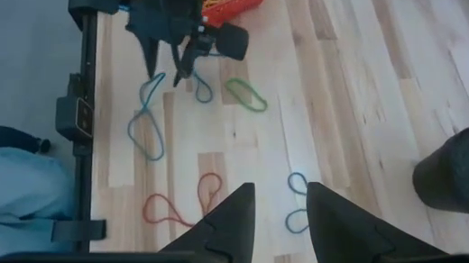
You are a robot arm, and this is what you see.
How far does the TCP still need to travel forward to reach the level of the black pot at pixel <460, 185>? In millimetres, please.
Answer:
229 mm
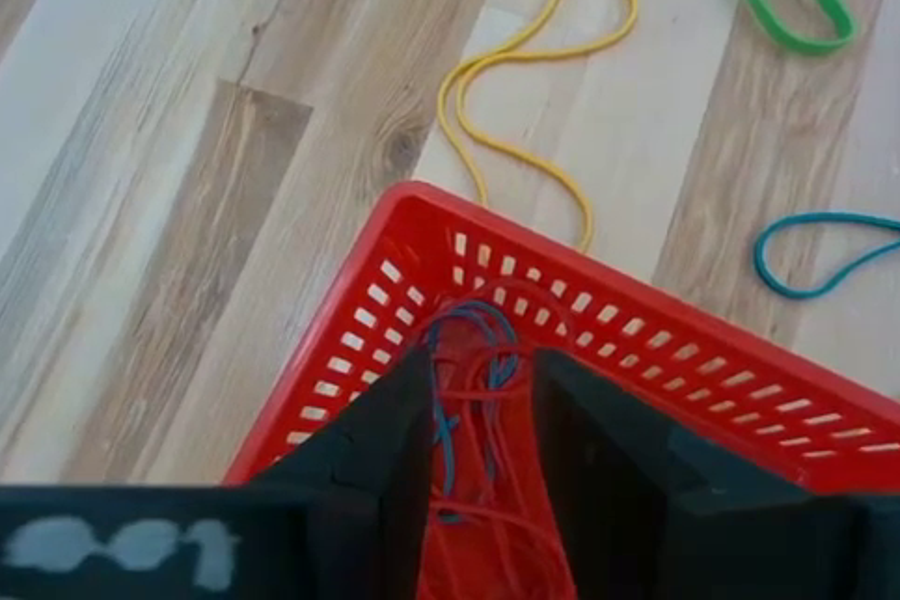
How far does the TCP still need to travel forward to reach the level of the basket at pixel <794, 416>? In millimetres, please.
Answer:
35 mm
